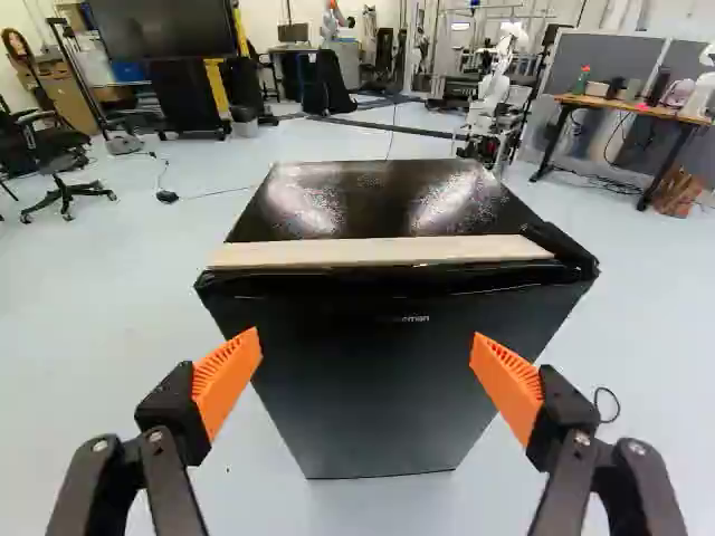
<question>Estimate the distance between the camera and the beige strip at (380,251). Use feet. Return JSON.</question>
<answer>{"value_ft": 1.2}</answer>
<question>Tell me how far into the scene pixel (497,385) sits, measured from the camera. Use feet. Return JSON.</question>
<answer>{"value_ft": 0.5}</answer>
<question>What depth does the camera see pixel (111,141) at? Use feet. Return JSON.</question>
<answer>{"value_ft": 10.4}</answer>
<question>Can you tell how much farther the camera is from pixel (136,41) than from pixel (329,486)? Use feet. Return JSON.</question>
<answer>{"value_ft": 6.7}</answer>
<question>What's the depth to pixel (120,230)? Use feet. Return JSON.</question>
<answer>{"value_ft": 6.2}</answer>
